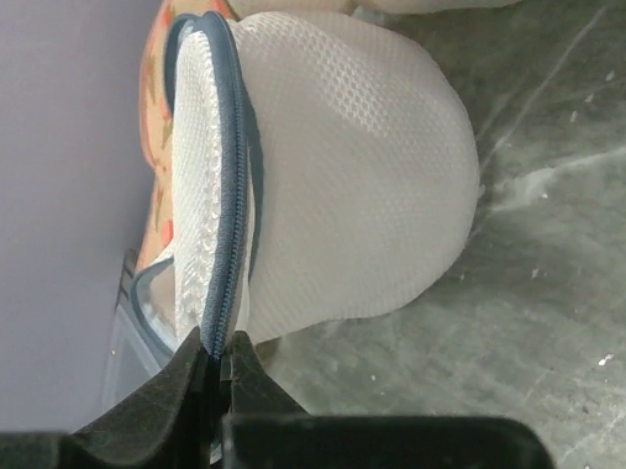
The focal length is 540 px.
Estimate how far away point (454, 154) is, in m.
0.229
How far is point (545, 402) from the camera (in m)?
0.247
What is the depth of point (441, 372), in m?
0.294
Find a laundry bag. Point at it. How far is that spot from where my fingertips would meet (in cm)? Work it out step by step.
Where the fingertips would meet: at (222, 341), depth ≈ 14.9 cm
Laundry bag: at (326, 149), depth ≈ 19.5 cm
Ahead = object depth - fingertip depth = 19.5 - 14.9 = 4.6 cm
Right of the fingertips ≈ 3.6 cm
Down from the fingertips ≈ -6.4 cm
Total distance = √(ahead² + right² + down²) = √(4.6² + 3.6² + (-6.4)²) = 8.7 cm
